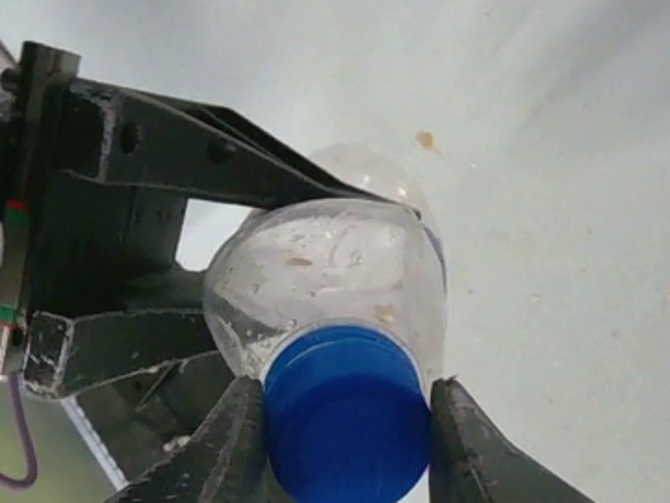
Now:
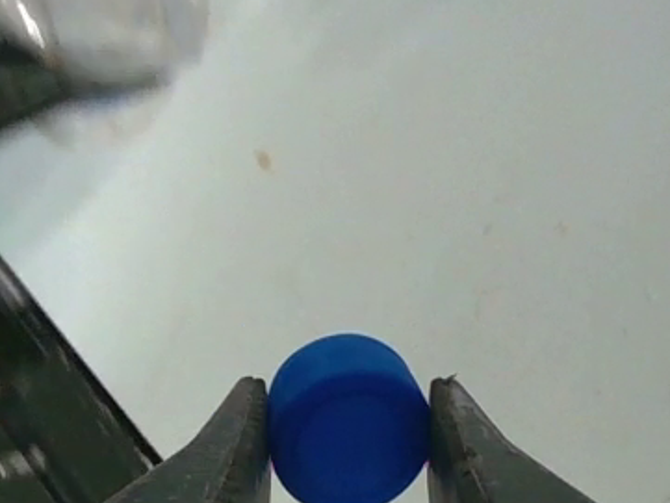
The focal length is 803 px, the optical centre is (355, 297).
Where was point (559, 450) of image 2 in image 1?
out of view
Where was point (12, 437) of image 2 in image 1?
[174, 412]
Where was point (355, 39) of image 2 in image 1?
[525, 8]
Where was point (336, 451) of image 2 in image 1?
moved
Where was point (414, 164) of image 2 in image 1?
[593, 148]
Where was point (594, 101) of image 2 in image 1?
out of view
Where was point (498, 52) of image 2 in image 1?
out of view
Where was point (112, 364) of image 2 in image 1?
hidden
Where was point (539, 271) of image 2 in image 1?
out of view
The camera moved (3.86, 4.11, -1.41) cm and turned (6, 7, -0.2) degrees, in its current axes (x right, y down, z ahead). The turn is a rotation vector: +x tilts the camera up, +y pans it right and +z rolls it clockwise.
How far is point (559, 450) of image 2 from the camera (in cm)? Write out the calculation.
Match in image 1: out of view, so can't triangulate
Estimated depth ≈ 38.5 cm
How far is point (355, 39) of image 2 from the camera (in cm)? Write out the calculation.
Match in image 1: (525, 8)
Lens distortion: small
Without the rotation = (525, 8) rotated by (-6, -7, 0.2) degrees = (422, 105)
Disparity in x = 422 − 355 = 67 px
Pixels from centre = 422 − 355 = 67 px
Depth = (focal length × move right − pixels from centre × move ahead) / disparity = (803 × 3.86 − 67 × (-1.41)) / 67 = (3099.58 − (-94.47)) / 67 = 3194.05 / 67 = 47.7 cm
